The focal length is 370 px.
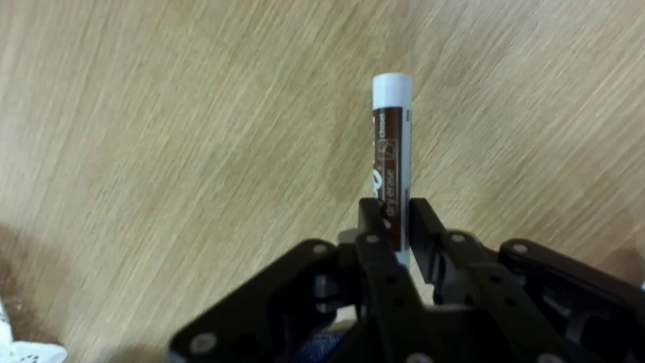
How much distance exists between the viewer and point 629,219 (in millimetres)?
189

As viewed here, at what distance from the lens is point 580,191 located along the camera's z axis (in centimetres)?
18.7

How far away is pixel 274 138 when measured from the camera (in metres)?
0.187

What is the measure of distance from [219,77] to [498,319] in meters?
0.156

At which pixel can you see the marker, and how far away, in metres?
(389, 152), 0.160 metres

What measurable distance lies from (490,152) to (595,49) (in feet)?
0.199

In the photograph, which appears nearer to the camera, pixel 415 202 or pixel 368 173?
pixel 415 202

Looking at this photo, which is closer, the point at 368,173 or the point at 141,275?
the point at 368,173

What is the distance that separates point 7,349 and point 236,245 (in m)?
0.179

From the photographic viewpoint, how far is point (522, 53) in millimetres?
165

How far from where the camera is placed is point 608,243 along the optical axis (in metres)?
0.195

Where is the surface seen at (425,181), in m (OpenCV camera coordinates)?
(0.052, -0.001, 0.192)

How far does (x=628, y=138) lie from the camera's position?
175mm

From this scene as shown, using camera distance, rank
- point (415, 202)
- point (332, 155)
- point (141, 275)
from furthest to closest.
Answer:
point (141, 275)
point (332, 155)
point (415, 202)

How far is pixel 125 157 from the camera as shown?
0.649 ft

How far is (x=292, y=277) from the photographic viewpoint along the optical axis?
0.105 m

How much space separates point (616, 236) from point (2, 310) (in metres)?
0.360

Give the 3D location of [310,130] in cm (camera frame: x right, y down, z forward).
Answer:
(-0.7, -2.6, 18.4)
